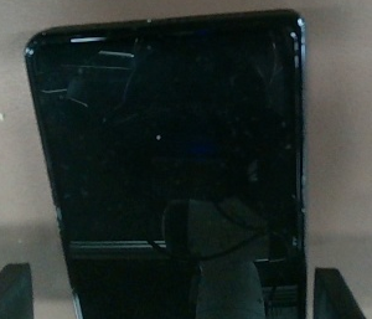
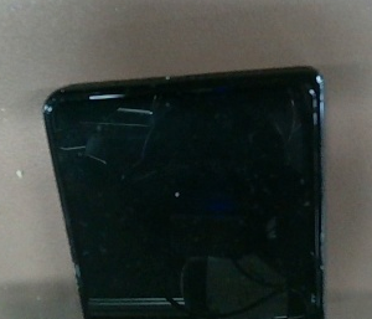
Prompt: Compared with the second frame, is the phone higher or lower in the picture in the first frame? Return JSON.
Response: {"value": "higher"}

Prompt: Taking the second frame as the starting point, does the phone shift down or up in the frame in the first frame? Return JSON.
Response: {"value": "up"}

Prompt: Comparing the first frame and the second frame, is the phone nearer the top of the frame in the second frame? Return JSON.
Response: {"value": "no"}

